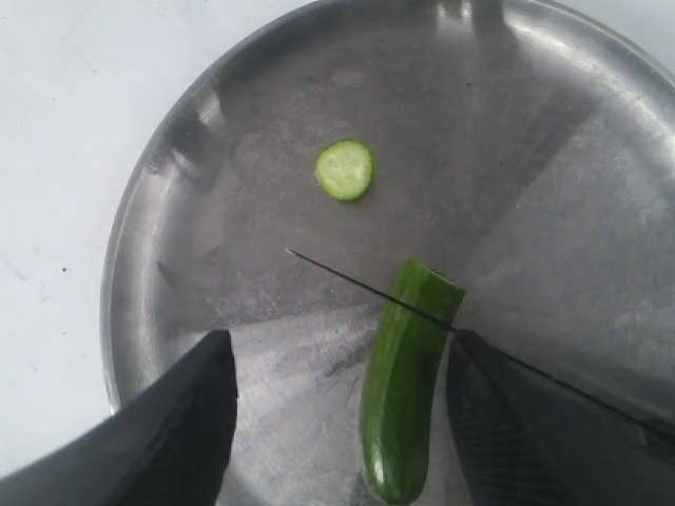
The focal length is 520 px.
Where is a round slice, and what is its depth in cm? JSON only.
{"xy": [343, 171], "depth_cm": 20.8}
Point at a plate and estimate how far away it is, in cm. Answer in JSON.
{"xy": [517, 125], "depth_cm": 21.9}
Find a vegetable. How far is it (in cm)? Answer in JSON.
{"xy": [397, 395], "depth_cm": 17.1}
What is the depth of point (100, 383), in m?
0.194
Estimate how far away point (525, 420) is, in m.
0.084
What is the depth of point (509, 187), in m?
0.213
